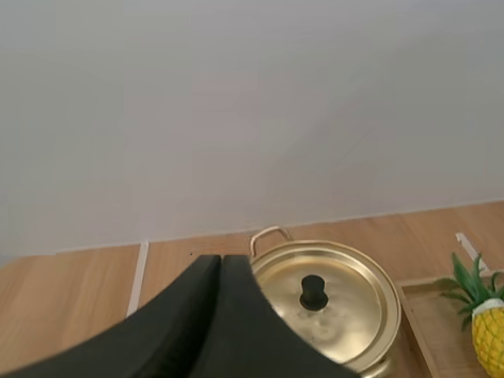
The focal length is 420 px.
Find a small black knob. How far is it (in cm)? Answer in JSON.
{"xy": [314, 298], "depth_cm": 40.3}
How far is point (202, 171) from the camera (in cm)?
56.3
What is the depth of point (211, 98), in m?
0.508
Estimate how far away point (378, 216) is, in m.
0.633
